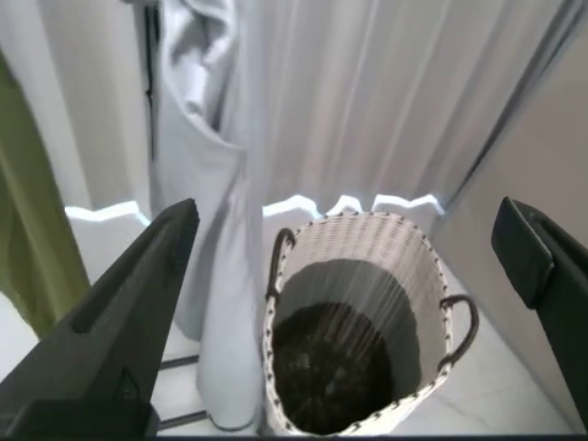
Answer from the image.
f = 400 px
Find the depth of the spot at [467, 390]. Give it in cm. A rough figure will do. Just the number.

109

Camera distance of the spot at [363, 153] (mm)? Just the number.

1392

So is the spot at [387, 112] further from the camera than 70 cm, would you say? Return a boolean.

True

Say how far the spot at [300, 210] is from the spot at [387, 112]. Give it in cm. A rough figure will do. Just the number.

49

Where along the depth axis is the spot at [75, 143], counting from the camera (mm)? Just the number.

1148

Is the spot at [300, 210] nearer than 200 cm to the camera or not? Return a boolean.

True

